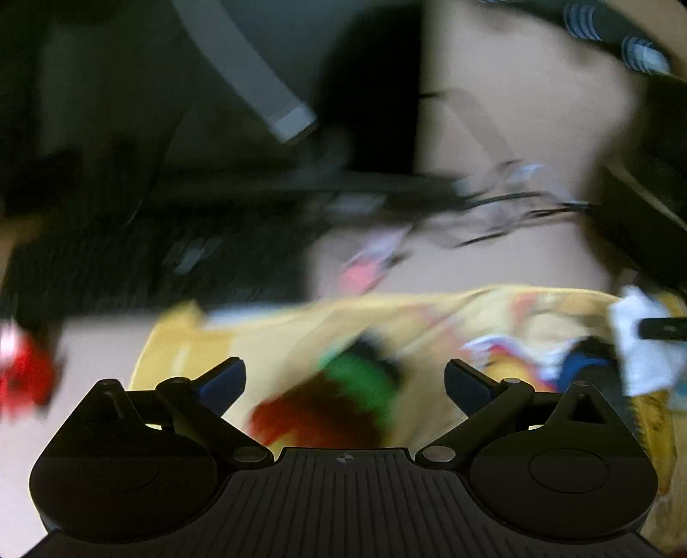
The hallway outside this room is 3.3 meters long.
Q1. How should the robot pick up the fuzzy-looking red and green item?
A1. Close the gripper gently around its middle and lift it straight up so the cloth underneath isn't dragged along.

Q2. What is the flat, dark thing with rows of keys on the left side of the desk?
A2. A black keyboard

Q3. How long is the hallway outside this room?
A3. The hallway is 3.3 meters long.

Q4. What's the camera depth reading for the black keyboard @ [150, 258]? Use centimeters.
A4. 27.8 centimetres

Q5. In terms of distance to the camera, which is greater: the yellow printed cloth @ [301, 330] or the spot @ [335, 404]?
A5. the yellow printed cloth

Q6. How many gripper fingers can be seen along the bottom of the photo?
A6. There are two gripper fingers.

